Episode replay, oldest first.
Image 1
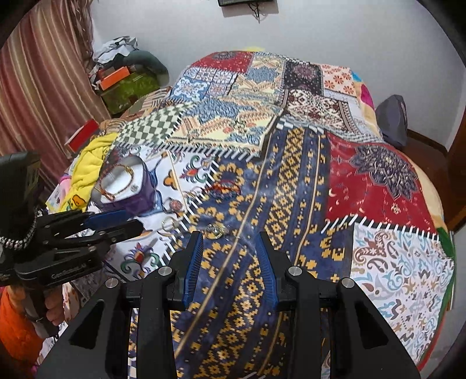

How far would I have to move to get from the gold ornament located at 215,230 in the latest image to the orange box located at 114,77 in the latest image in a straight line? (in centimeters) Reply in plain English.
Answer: As the crow flies, the gold ornament located at 215,230 in the latest image to the orange box located at 114,77 in the latest image is 163.0 cm.
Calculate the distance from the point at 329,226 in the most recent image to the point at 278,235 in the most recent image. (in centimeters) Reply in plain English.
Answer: Measured point to point, the point at 329,226 in the most recent image and the point at 278,235 in the most recent image are 5.5 cm apart.
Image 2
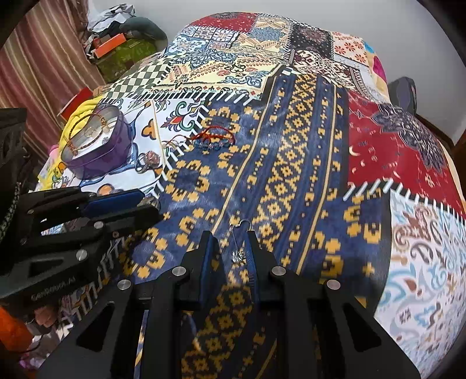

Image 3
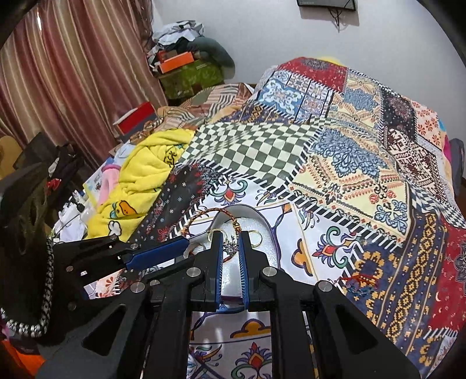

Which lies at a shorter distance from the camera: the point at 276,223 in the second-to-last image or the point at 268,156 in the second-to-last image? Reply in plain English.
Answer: When the point at 276,223 in the second-to-last image and the point at 268,156 in the second-to-last image are compared by distance to the camera, the closer is the point at 276,223 in the second-to-last image.
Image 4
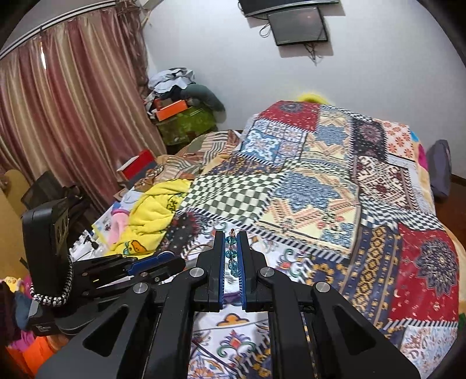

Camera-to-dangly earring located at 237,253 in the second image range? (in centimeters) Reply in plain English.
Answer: The dangly earring located at 237,253 in the second image sits 11.8 cm from the camera.
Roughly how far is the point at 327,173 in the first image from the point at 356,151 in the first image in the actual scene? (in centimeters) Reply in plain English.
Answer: The actual distance between the point at 327,173 in the first image and the point at 356,151 in the first image is close to 6.0 cm.
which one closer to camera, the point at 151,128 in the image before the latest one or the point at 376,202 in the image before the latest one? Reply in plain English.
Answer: The point at 151,128 in the image before the latest one and the point at 376,202 in the image before the latest one differ in depth, and the closer of them is the point at 376,202 in the image before the latest one.
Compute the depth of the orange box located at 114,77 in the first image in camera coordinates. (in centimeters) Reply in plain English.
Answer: The depth of the orange box located at 114,77 in the first image is 105.5 cm.
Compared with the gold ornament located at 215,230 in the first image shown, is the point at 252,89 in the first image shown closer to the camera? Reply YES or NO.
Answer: NO.
